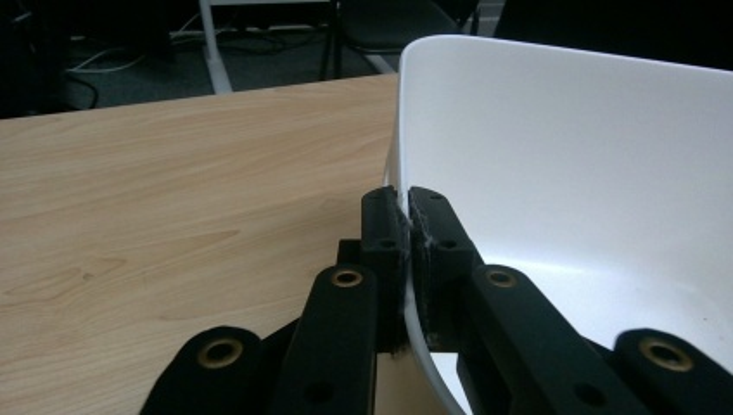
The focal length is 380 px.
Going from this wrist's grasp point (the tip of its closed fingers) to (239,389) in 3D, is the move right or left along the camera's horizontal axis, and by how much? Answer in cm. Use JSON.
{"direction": "left", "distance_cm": 2.7}

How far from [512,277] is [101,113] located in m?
0.408

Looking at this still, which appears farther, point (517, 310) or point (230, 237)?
point (230, 237)

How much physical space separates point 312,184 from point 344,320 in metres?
0.258

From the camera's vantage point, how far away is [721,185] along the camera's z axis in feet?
0.746

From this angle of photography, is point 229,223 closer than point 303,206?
Yes

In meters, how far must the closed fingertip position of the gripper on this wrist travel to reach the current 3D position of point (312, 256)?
0.157

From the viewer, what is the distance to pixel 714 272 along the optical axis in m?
0.245

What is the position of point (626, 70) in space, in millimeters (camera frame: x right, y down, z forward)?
(141, -75, 202)

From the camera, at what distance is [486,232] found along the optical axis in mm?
252

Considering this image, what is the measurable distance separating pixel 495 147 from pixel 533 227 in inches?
2.56

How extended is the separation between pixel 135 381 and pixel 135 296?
2.09 inches

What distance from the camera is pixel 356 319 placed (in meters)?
0.062

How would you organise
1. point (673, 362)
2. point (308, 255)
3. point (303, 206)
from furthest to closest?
1. point (303, 206)
2. point (308, 255)
3. point (673, 362)

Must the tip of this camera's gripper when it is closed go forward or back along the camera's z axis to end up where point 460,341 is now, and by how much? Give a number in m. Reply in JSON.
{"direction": "back", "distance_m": 0.037}

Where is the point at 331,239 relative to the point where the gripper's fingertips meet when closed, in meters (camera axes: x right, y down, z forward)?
(-0.035, 0.015, 0.160)

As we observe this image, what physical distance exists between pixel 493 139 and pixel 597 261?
122 millimetres

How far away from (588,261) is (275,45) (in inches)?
75.89

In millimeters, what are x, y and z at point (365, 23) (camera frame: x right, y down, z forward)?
(-3, -516, 1044)

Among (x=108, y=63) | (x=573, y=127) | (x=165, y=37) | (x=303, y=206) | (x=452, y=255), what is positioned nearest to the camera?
(x=452, y=255)

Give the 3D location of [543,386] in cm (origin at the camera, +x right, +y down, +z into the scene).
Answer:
(2.3, 2.3, 4.8)

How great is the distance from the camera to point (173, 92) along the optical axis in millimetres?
1485

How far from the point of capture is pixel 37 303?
217 millimetres

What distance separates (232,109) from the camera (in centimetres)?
38.0

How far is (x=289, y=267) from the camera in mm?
253

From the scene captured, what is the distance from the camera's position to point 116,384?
19.1 cm

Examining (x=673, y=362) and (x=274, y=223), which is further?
(x=274, y=223)
